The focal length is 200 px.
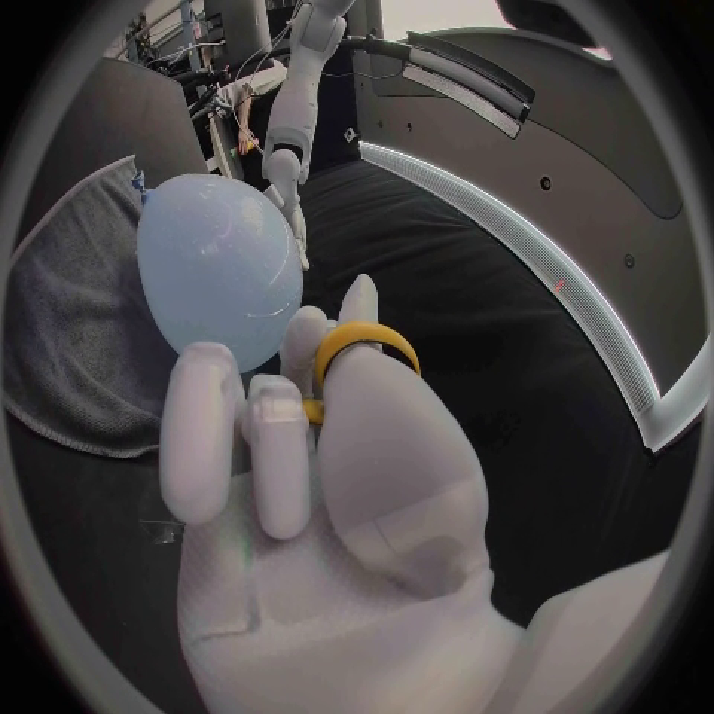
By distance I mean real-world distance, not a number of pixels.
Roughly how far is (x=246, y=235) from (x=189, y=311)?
0.233 feet

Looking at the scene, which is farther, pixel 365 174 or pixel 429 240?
pixel 365 174

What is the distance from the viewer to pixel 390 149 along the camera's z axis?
189.8 centimetres

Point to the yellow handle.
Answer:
(359, 332)

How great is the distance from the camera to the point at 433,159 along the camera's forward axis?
58.44 inches

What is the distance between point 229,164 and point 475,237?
195.7 centimetres

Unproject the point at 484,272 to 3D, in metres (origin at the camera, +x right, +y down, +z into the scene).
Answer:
(0.859, -0.435, 1.102)

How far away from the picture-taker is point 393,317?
972mm

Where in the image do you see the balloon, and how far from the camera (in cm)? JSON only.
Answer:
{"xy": [219, 261], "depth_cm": 13.5}

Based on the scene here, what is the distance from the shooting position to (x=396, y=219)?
146.0 cm

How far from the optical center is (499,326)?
89.8 cm

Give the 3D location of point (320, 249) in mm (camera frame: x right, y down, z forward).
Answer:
(-216, -584, 1285)

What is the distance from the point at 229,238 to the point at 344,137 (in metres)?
3.19

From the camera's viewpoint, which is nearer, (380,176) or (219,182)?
(219,182)

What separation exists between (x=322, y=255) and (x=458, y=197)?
132.3 centimetres

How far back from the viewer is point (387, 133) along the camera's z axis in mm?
1796

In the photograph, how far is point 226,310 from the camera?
14.9 cm

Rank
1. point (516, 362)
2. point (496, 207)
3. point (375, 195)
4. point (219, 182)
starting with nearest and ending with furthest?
point (219, 182) < point (516, 362) < point (496, 207) < point (375, 195)

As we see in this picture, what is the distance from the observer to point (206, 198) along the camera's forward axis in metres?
0.12
